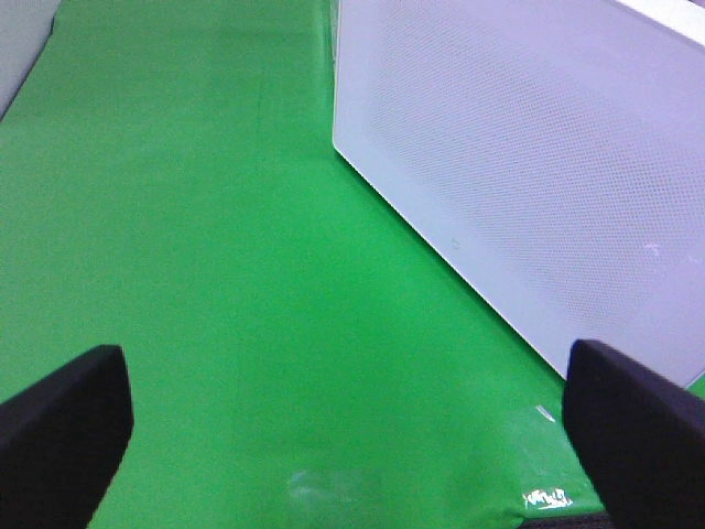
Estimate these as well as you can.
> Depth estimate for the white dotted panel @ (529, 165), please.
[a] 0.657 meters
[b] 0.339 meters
[b] 0.339 meters
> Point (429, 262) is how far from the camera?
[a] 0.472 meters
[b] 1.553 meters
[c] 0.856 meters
[a] 0.472 meters
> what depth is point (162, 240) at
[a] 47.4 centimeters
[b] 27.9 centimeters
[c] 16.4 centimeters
[a] 47.4 centimeters
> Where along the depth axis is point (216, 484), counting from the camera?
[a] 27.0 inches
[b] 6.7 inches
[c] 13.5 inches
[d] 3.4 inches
[c] 13.5 inches
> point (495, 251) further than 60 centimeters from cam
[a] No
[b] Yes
[a] No
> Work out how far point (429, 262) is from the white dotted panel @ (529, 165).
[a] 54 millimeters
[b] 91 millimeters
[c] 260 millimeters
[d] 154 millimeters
[d] 154 millimeters
